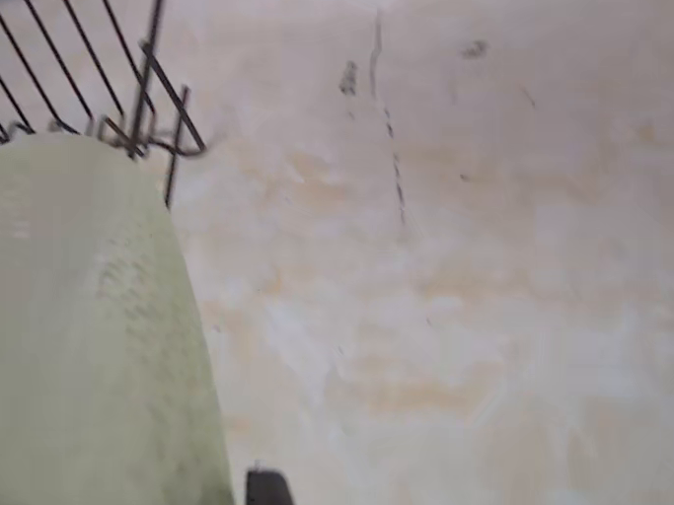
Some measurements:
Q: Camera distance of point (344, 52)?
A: 0.427 m
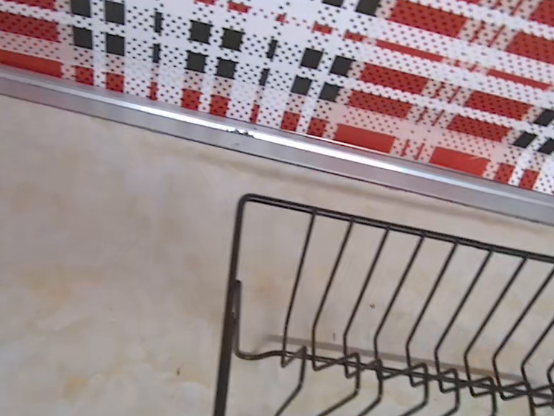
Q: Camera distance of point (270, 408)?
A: 0.364 m
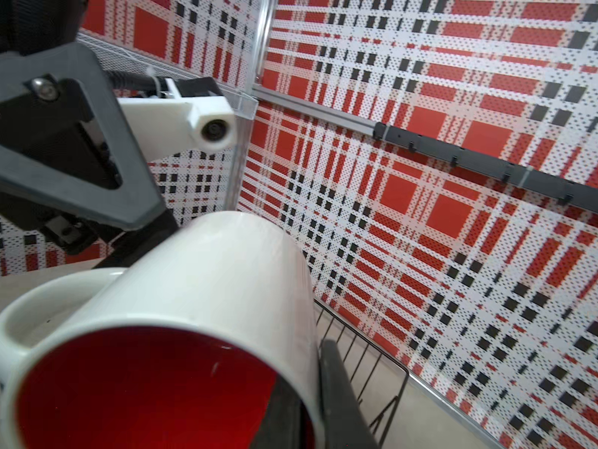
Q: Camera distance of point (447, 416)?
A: 0.499 m
